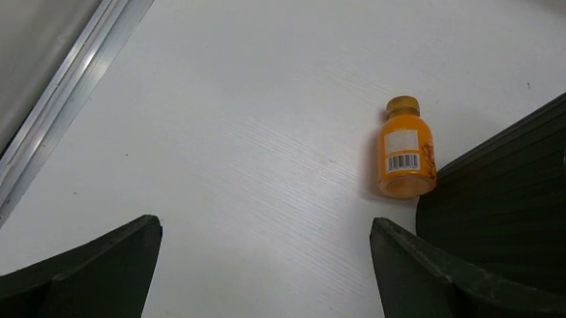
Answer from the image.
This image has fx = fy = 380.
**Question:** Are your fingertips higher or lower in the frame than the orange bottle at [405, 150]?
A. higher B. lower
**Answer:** B. lower

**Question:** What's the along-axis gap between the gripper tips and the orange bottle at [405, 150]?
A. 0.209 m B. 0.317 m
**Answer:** A. 0.209 m

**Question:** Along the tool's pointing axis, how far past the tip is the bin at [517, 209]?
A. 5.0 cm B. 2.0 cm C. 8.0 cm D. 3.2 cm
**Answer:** C. 8.0 cm

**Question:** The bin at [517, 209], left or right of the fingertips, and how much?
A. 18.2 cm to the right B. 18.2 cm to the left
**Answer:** A. 18.2 cm to the right

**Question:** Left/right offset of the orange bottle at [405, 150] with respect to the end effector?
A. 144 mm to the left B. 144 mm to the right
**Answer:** B. 144 mm to the right

